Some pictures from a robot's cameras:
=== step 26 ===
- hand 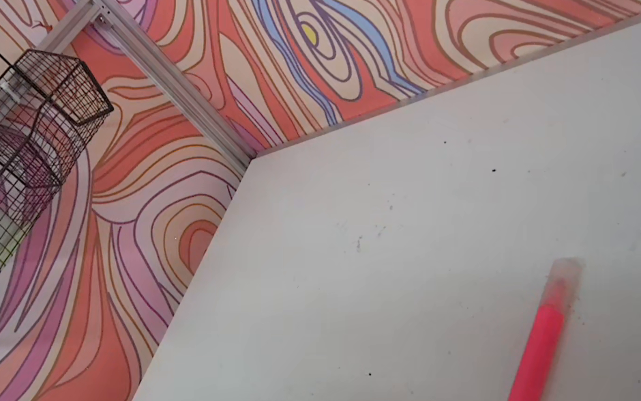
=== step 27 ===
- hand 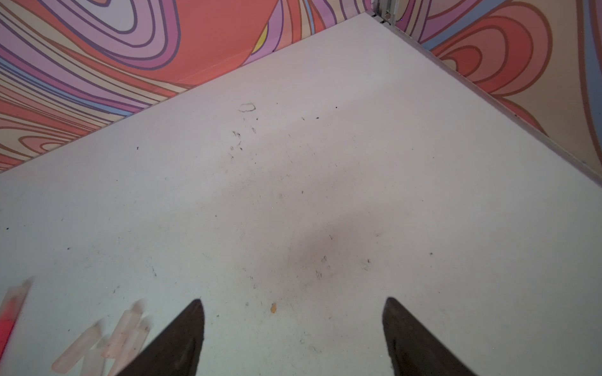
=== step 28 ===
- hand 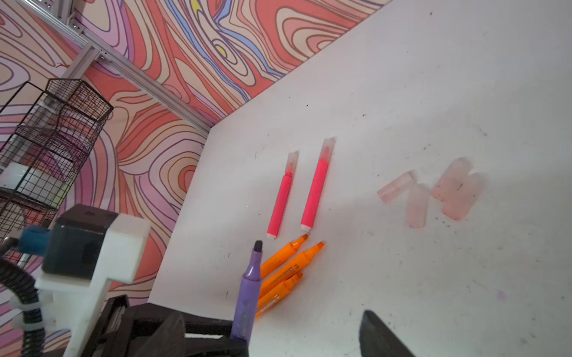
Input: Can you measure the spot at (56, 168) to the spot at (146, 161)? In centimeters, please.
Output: 21.0 centimetres.
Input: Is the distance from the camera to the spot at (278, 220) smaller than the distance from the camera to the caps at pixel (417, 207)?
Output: No.
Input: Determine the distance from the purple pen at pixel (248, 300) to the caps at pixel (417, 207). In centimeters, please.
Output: 18.4 centimetres.
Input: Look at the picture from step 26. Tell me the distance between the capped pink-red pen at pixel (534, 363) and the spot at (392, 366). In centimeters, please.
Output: 10.7 centimetres.
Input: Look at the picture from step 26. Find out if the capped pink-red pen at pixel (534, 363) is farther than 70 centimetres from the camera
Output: No.
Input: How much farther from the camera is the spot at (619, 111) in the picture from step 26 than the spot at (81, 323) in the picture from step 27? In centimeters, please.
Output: 22.6 centimetres.
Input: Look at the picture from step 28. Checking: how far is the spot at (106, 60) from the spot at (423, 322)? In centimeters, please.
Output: 88.0 centimetres.
